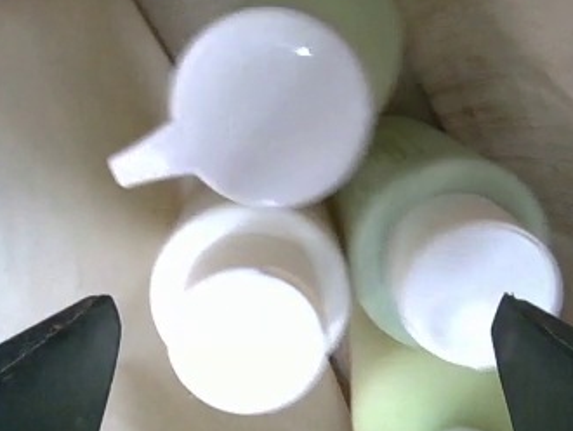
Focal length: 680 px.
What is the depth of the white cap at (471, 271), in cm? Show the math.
Real size: about 4.5 cm
Edges: (406, 327), (523, 229)
Size in pixels = sqrt((523 - 406)^2 + (327 - 229)^2) = 153 px
Depth = focal length * real size / size in pixels = 680 * 4.5 / 153 = 20.0 cm
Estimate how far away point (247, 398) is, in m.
0.207
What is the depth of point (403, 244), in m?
0.206
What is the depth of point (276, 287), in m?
0.197
